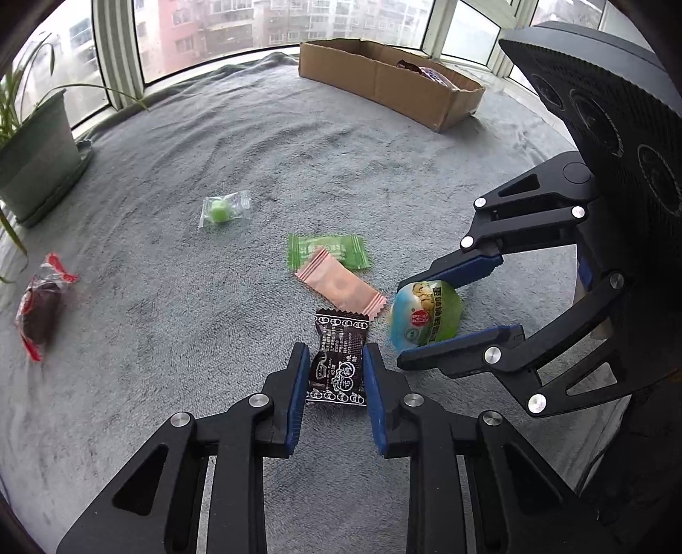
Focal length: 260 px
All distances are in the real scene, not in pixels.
[request] How long would a straight line from pixel [336, 383] to pixel [429, 374] be? Answer in a sentence.
[reply] That's roughly 51 millimeters.
[request] Pixel [273, 486] closer than pixel [429, 374]? Write 1 for yes and 0 for no.
[reply] 1
[request] what depth is pixel [384, 404] at
Tell me briefly.
[reply] 76 millimeters, roughly.
